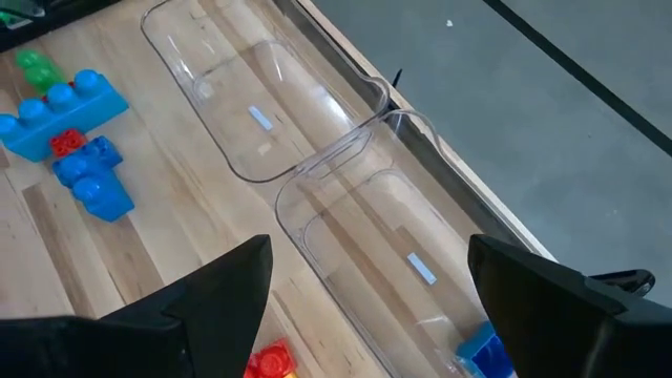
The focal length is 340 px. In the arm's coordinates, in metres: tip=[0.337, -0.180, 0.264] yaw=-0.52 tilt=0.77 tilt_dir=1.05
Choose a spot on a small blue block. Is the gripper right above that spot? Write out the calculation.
Small blue block: pixel (80, 106)
Going straight down, the gripper lands at: (351, 310)
Error right in the image ≈ -0.319 m
Error up in the image ≈ 0.219 m
Image right, in the arm's axes = (cos(yaw), sin(yaw)) = (cos(-0.52), sin(-0.52)) = (0.868, -0.497)
Image up, in the arm's axes = (-sin(yaw), cos(yaw)) = (0.497, 0.868)
Move = error right × image right + error up × image up = -0.319 × (0.868, -0.497) + 0.219 × (0.497, 0.868) = (-0.168, 0.349) m
Target = tip + move = (0.337, -0.180) + (-0.168, 0.349) = (0.169, 0.169) m
Distance to move = √((-0.168)² + 0.349²) = 0.387 m
Lined up (within 0.02 m)? 0.387 ≥ 0.02, so no
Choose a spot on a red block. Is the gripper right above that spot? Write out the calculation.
Red block: pixel (66, 142)
Going straight down, the gripper lands at: (351, 310)
Error right in the image ≈ -0.334 m
Error up in the image ≈ 0.180 m
Image right, in the arm's axes = (cos(yaw), sin(yaw)) = (cos(-0.52), sin(-0.52)) = (0.868, -0.497)
Image up, in the arm's axes = (-sin(yaw), cos(yaw)) = (0.497, 0.868)
Move = error right × image right + error up × image up = -0.334 × (0.868, -0.497) + 0.180 × (0.497, 0.868) = (-0.200, 0.322) m
Target = tip + move = (0.337, -0.180) + (-0.200, 0.322) = (0.137, 0.142) m
Distance to move = √((-0.200)² + 0.322²) = 0.379 m
Lined up (within 0.02 m)? 0.379 ≥ 0.02, so no
